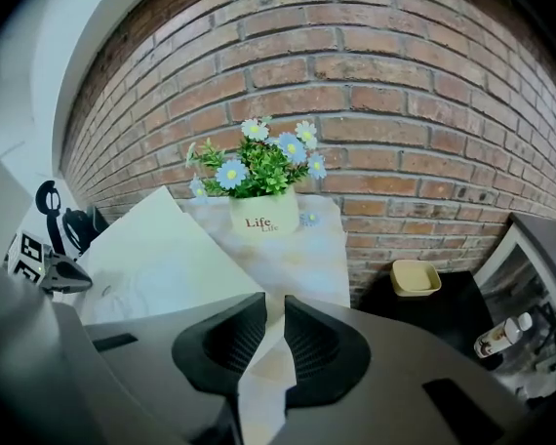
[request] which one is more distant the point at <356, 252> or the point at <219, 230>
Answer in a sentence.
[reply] From the camera's viewpoint, the farther of the point at <356, 252> and the point at <219, 230> is the point at <356, 252>.
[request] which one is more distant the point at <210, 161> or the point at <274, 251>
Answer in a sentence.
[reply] From the camera's viewpoint, the farther of the point at <210, 161> and the point at <274, 251> is the point at <274, 251>.
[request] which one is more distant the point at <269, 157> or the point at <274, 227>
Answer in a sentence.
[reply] From the camera's viewpoint, the farther of the point at <269, 157> and the point at <274, 227> is the point at <274, 227>.
